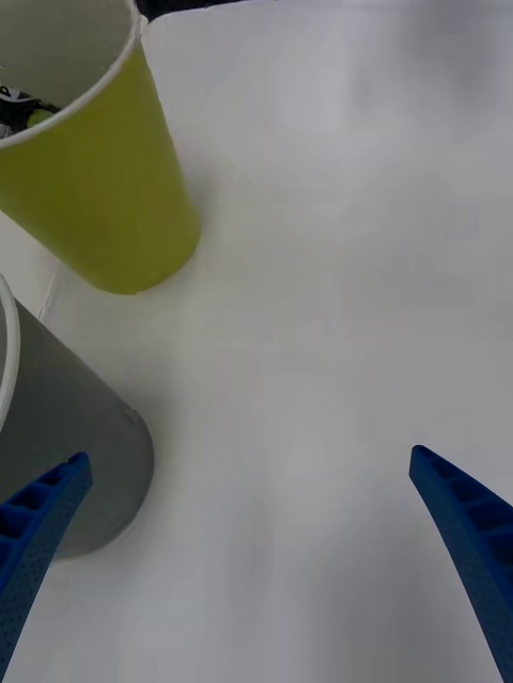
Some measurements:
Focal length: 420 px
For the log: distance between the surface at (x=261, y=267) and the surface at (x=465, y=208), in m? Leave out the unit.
0.229
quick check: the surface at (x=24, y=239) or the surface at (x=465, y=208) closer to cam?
surface at (x=465, y=208)
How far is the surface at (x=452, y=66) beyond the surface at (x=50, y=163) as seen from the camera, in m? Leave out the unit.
0.238
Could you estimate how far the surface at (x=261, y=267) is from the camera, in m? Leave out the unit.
0.470
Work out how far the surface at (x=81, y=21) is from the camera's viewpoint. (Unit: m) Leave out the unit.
0.380
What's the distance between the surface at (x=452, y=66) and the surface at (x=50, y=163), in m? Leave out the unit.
0.522
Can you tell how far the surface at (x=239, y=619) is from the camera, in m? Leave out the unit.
0.333
